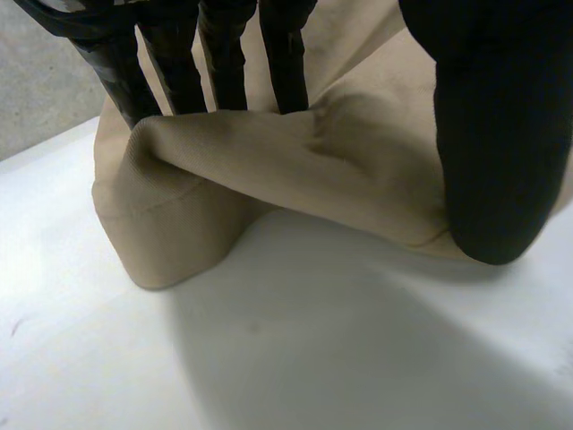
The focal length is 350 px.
How far off is pixel [99, 107] from whoever took this picture? Tell me briefly.
Depth: 58.2 cm.

At what distance from the camera does pixel [66, 55] appear? Tell me briefly.
Maybe 53.5 cm.

Compute the depth of pixel [36, 30] in camera coordinates. Tell me briefly.
50.9 cm, roughly.

In this picture, how far from the camera is pixel [21, 134]? Answer in a sentence.
The camera is 53.9 cm from pixel [21, 134].

Tell me the distance from the viewpoint to pixel [7, 141]. Tell me briefly.
Approximately 53.2 cm.

please estimate depth for pixel [30, 97]
Answer in a sentence.
The camera is 53.0 cm from pixel [30, 97].

